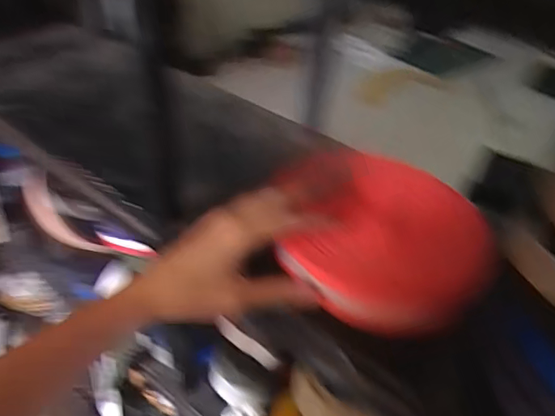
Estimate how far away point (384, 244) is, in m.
0.377
